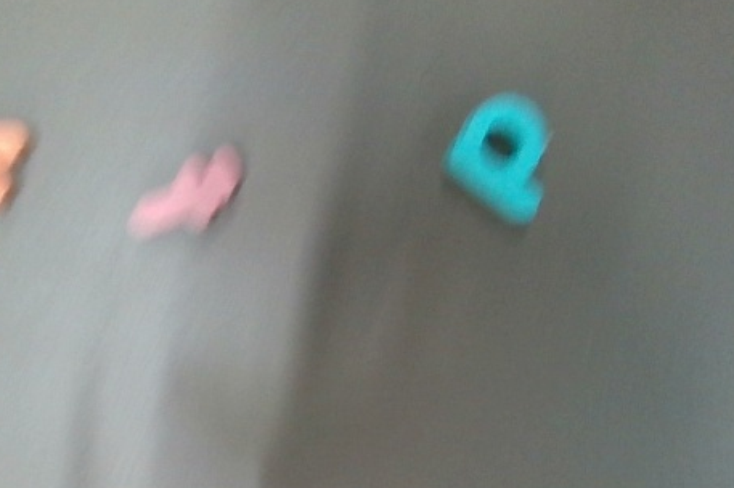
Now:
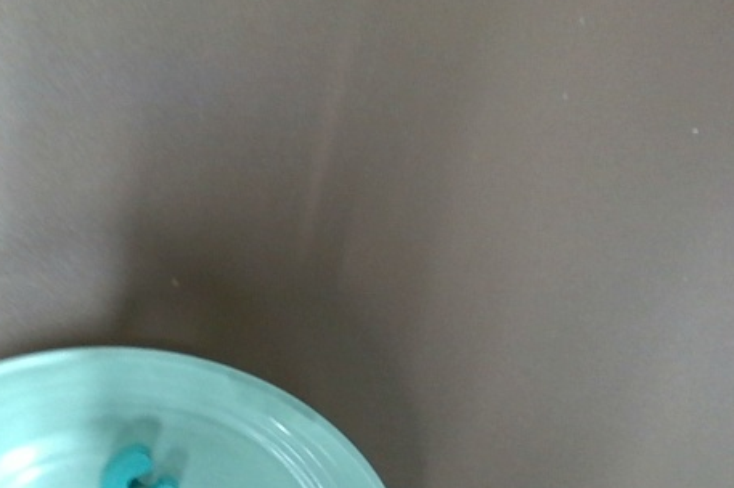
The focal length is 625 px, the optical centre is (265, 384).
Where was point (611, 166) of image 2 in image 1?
out of view
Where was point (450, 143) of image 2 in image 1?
out of view
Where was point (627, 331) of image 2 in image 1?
out of view
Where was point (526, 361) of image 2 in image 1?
out of view
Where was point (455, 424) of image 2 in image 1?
out of view
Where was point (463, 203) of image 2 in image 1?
out of view
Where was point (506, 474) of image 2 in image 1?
out of view
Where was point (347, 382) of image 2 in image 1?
out of view
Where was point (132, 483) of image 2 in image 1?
out of view
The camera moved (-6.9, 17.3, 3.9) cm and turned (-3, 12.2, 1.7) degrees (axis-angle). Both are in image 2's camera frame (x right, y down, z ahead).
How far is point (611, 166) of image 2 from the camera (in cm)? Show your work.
In image 1: out of view, so can't triangulate
Estimated depth ≈ 21.0 cm
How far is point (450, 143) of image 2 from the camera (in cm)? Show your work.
In image 1: out of view, so can't triangulate
Estimated depth ≈ 19.7 cm
